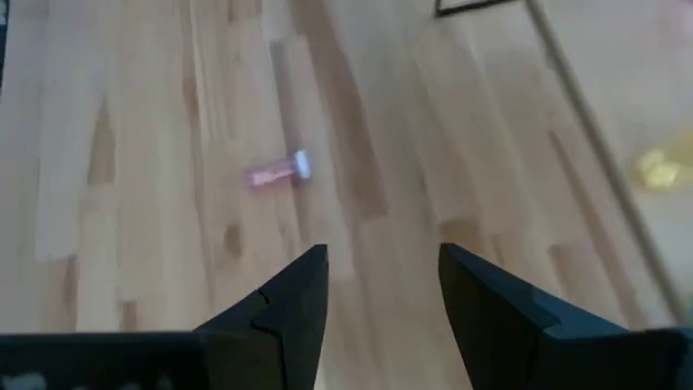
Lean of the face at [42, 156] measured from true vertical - 90 degrees
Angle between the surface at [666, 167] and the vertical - 90 degrees
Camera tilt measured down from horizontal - 73 degrees
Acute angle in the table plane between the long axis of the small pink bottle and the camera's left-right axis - 14 degrees
